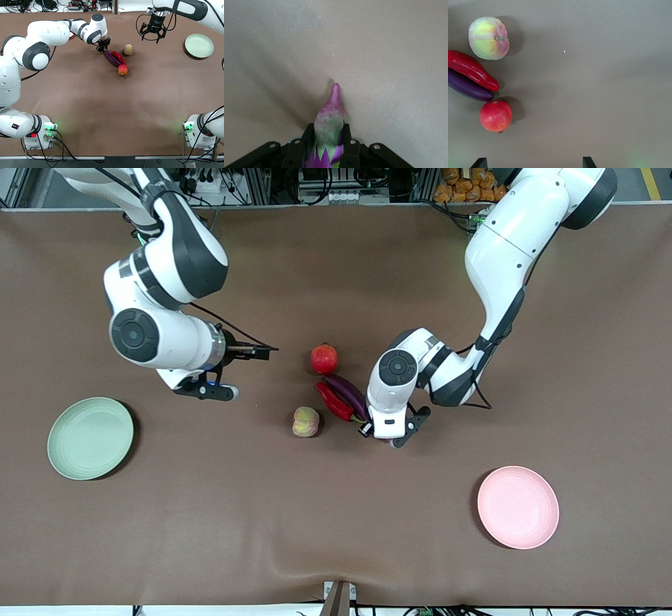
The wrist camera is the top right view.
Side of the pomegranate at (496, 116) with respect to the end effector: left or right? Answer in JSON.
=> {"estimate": "left"}
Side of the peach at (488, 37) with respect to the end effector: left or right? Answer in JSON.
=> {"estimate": "left"}
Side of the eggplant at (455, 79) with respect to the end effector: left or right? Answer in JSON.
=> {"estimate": "left"}
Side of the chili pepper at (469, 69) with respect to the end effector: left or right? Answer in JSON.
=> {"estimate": "left"}
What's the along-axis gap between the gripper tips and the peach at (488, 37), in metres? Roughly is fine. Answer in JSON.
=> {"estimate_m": 0.14}
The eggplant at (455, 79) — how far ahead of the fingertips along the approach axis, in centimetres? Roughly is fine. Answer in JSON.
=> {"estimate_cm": 20}
